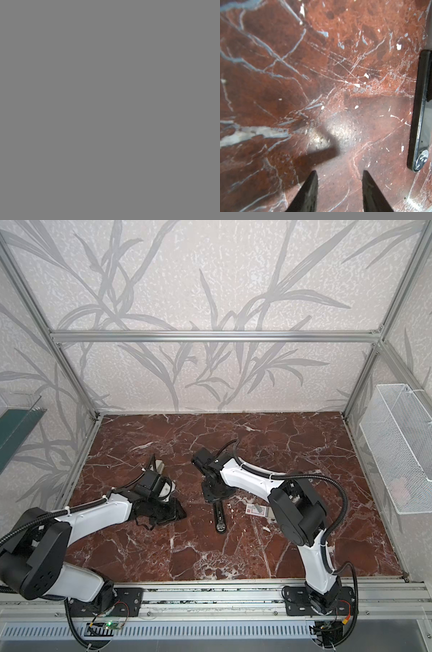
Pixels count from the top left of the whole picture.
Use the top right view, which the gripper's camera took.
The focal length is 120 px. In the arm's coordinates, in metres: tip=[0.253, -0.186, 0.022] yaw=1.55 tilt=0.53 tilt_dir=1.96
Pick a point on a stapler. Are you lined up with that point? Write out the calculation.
Stapler: at (419, 122)
Going straight down, the gripper lands at: (329, 166)
Error right in the image ≈ 0.113 m
Error up in the image ≈ 0.020 m
Image right, in the arm's axes = (cos(yaw), sin(yaw)) = (cos(1.55), sin(1.55)) = (0.021, 1.000)
Image up, in the arm's axes = (-sin(yaw), cos(yaw)) = (-1.000, 0.021)
Move = error right * image right + error up * image up = 0.113 * (0.021, 1.000) + 0.020 * (-1.000, 0.021) = (-0.018, 0.113) m
New position = tip + move = (0.253, -0.186) + (-0.018, 0.113) = (0.235, -0.073) m
Distance to move = sqrt((-0.018)^2 + 0.113^2) = 0.114 m
Lined up (within 0.02 m)? 0.114 >= 0.02, so no
